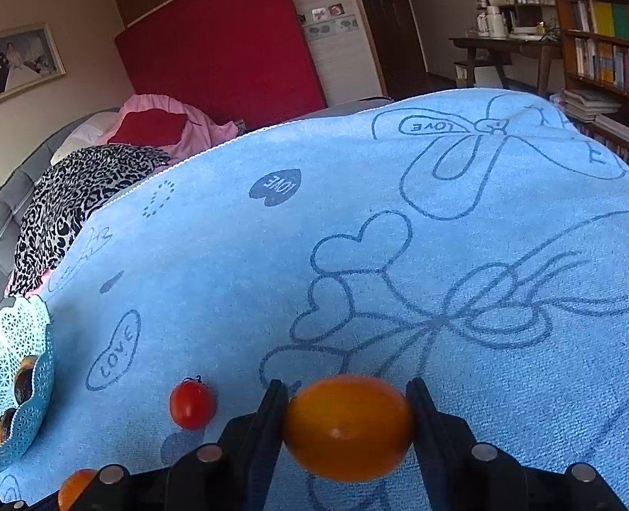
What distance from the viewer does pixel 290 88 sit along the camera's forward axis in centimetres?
305.7

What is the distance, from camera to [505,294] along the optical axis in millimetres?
170

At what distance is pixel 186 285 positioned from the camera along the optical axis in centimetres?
28.0

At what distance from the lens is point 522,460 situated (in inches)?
3.99

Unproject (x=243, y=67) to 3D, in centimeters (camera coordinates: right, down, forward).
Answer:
(-71.2, -184.4, 292.8)

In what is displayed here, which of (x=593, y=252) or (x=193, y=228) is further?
(x=193, y=228)

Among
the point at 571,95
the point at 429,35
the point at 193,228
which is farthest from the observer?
the point at 429,35

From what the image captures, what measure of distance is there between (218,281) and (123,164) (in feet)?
4.26

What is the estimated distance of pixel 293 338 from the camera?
197 millimetres

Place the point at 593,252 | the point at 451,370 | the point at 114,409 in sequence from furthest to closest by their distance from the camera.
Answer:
the point at 114,409
the point at 593,252
the point at 451,370

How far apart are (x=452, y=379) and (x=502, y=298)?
0.06 metres

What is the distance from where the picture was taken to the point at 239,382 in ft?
0.61

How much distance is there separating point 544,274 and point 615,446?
0.361 ft

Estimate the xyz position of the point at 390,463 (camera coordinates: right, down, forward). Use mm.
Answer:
(22, 63, 88)

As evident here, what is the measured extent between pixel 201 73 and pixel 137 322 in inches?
134.57

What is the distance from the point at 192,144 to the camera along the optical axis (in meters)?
1.74

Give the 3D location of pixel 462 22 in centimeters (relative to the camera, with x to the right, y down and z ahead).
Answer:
(146.0, -254.5, 276.4)

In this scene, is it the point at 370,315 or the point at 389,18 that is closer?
the point at 370,315

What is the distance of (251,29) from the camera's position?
273.7 cm

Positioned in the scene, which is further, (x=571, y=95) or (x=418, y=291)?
(x=571, y=95)

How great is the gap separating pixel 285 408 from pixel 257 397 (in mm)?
75

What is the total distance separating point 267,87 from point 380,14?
2.39 metres

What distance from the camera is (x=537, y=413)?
4.48 inches
